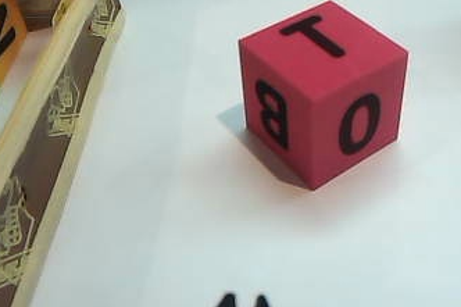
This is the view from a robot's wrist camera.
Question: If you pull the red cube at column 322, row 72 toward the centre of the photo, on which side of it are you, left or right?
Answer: left

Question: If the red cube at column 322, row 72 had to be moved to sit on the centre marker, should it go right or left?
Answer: left

